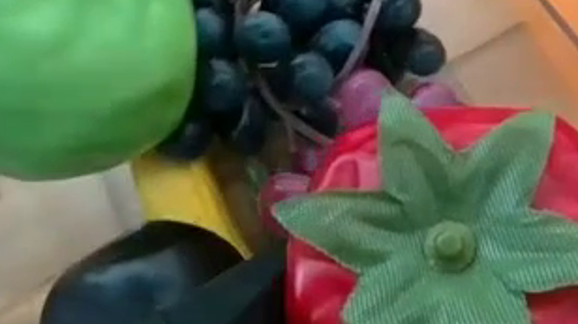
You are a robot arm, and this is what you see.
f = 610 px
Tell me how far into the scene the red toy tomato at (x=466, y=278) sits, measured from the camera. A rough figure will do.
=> ~8 cm
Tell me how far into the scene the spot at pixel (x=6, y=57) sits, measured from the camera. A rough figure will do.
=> ~15 cm
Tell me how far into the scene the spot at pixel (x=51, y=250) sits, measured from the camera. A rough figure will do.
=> ~26 cm
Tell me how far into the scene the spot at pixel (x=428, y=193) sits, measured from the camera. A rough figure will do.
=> ~8 cm
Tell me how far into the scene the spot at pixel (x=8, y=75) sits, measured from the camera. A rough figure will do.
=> ~15 cm
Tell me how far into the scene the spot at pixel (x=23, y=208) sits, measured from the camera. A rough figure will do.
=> ~27 cm
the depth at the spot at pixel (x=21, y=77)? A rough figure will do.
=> ~15 cm
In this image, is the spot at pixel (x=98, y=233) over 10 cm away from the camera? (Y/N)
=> Y
